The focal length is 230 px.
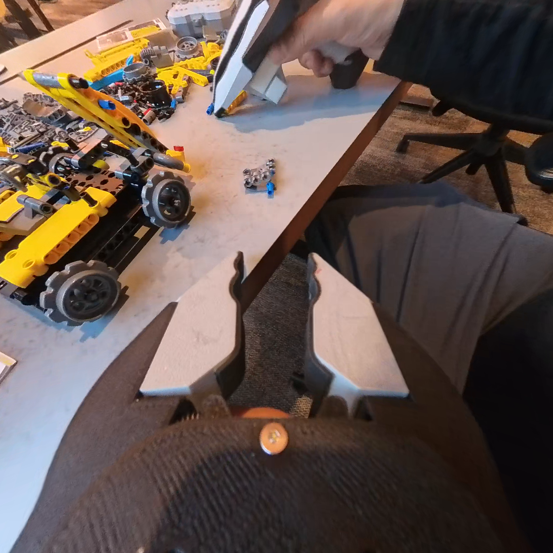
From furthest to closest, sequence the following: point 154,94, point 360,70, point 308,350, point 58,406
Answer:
point 154,94 → point 360,70 → point 58,406 → point 308,350

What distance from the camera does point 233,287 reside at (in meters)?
0.102

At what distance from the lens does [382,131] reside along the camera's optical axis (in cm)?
130.0

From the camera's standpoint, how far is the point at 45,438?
0.396 feet

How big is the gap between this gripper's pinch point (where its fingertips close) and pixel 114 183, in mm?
130

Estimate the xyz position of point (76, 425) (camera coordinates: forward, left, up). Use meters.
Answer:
(0.056, 0.048, -0.036)

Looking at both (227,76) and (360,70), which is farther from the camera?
(360,70)

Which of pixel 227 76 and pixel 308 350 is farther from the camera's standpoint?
pixel 227 76

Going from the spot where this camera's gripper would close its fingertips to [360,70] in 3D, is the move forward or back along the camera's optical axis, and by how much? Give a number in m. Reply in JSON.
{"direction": "forward", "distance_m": 0.090}

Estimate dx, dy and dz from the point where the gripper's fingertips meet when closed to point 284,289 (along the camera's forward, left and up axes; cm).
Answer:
(75.1, -3.3, -6.7)

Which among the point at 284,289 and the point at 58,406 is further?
the point at 284,289

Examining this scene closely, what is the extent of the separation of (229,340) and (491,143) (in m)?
1.139

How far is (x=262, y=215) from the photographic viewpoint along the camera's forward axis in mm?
180

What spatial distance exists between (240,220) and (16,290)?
0.138 meters

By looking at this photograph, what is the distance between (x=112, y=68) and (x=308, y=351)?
47.5cm

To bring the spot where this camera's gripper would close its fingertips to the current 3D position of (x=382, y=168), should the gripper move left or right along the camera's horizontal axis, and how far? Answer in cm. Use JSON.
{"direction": "right", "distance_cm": 52.8}

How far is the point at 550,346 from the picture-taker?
143 mm

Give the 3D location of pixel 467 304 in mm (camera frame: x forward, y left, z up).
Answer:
(210, -173, -25)

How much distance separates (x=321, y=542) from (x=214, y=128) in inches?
11.85

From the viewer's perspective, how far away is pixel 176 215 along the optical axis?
0.567 ft

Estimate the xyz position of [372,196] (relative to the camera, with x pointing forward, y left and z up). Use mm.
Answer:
(281, -116, 97)

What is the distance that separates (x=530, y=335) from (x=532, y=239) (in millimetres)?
127

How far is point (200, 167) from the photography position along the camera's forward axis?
21.8 centimetres

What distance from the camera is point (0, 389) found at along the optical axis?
0.446 ft

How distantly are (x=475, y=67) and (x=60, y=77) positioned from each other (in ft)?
0.977

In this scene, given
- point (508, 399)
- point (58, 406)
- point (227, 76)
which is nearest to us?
point (58, 406)

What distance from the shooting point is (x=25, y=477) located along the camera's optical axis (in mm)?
113
